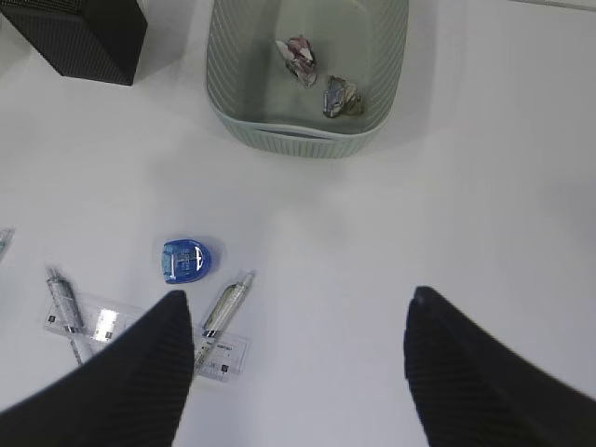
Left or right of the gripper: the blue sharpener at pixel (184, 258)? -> left
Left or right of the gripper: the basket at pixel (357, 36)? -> right
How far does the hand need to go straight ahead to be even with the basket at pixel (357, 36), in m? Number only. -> 0.389
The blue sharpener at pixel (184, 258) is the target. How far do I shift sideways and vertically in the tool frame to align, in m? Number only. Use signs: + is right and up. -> [-0.091, -0.130]
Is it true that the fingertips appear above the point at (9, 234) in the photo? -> no
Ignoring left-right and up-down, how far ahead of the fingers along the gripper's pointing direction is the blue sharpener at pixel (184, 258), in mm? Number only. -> 241
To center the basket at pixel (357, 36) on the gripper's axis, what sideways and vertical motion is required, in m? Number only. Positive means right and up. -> [0.070, 0.037]
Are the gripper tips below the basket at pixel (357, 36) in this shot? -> yes
